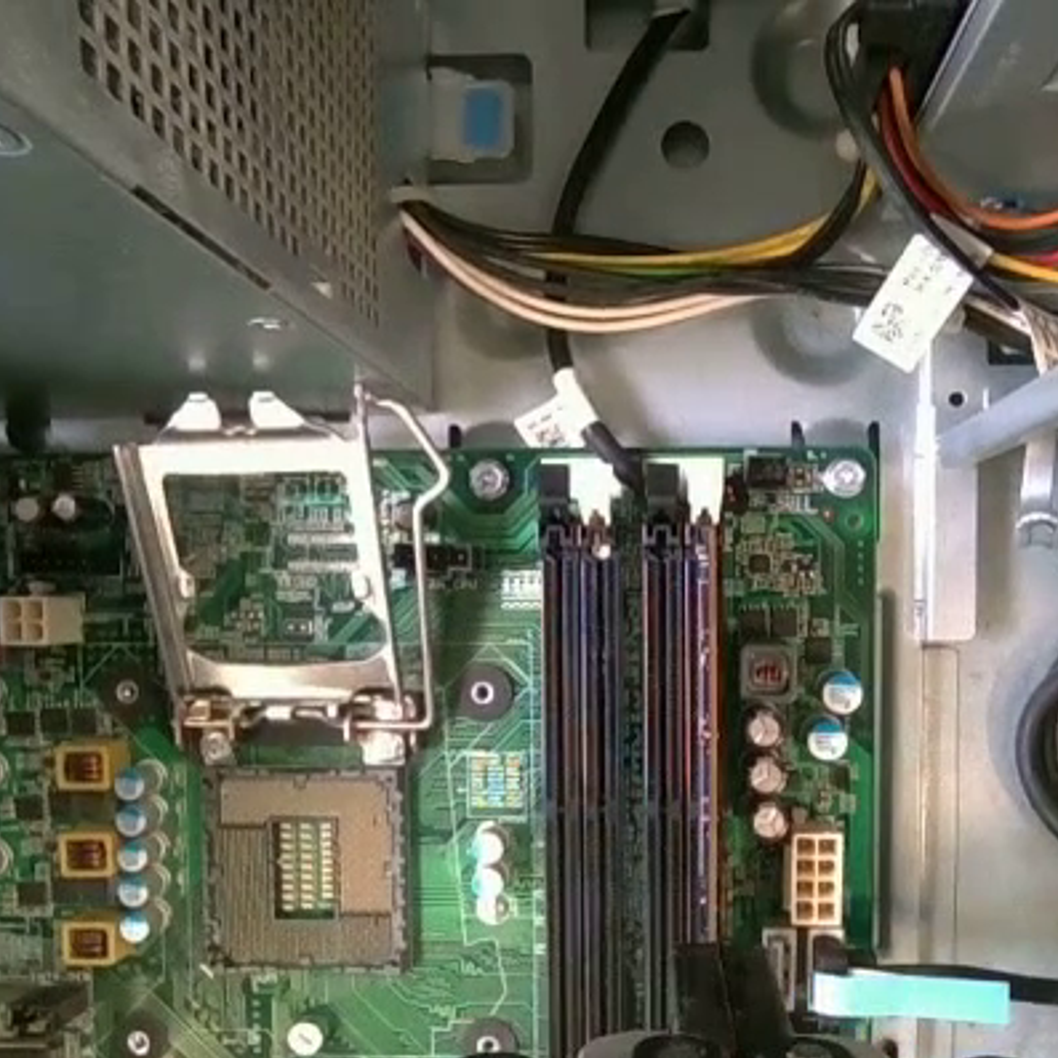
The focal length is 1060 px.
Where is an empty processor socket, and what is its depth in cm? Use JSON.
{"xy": [299, 864], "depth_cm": 21.9}
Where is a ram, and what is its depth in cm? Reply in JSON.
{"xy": [680, 747], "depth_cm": 21.0}
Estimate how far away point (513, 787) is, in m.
0.218
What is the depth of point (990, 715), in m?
0.230
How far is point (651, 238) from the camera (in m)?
0.220
